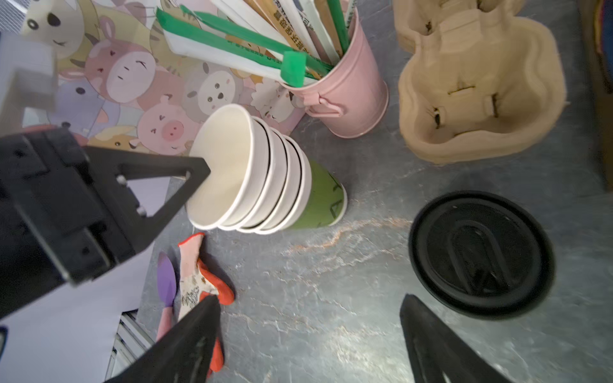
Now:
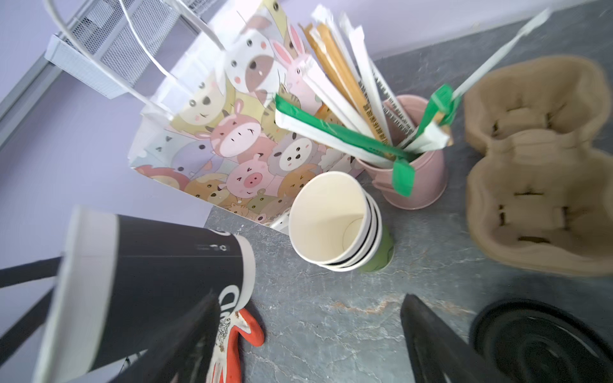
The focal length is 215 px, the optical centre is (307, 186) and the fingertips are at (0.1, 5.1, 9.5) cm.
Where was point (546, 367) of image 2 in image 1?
[473, 247]
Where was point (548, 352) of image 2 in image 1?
[472, 233]
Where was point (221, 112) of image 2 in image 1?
[85, 38]
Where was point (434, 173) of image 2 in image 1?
[367, 86]
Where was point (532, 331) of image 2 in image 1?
[458, 218]
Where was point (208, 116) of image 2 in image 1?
[67, 45]
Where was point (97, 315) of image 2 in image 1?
out of view
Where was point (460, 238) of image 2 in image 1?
[403, 154]
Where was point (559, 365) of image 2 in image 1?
[482, 242]
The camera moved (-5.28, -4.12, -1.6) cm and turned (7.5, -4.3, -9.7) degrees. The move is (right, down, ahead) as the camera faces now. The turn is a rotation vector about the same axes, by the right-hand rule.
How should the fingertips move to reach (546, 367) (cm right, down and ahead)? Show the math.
Match in image 1: (473, 247)
Lens distortion: small
Corrected for the turn = (473, 247) rotated by (-7.5, 4.3, 9.7) degrees = (494, 317)
Parallax in x = 494 - 546 = -52 px
Pixels from centre = 494 - 307 = 187 px
Depth = (focal length * move right - pixels from centre * move ahead) / parallax = (215 * (-5.28) - 187 * (-1.6)) / (-52) = (-1135.2 - (-299.2)) / (-52) = -836 / (-52) = 16.1 cm
Right of the camera ~ 17.9 cm
Down from the camera ~ 12.7 cm
Offset = (right, down, depth) - fingertips = (17.9, 12.7, 16.1) - (0.1, 5.1, 9.5) = (17.8, 7.6, 6.6) cm
Between the fingers? no
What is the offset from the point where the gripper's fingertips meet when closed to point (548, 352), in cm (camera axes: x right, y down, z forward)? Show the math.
Match in image 1: (472, 233)
Lens distortion: small
Corrected for the turn = (472, 233) rotated by (-7.5, 4.3, 9.7) degrees = (494, 300)
Parallax in x = 494 - 548 = -54 px
Pixels from centre = 494 - 307 = 187 px
Depth = (focal length * move right - pixels from centre * move ahead) / parallax = (215 * (-5.28) - 187 * (-1.6)) / (-54) = (-1135.2 - (-299.2)) / (-54) = -836 / (-54) = 15.5 cm
Right of the camera ~ 17.4 cm
Down from the camera ~ 11.2 cm
Offset = (right, down, depth) - fingertips = (17.4, 11.2, 15.5) - (0.1, 5.1, 9.5) = (17.3, 6.1, 6.0) cm
Between the fingers? no
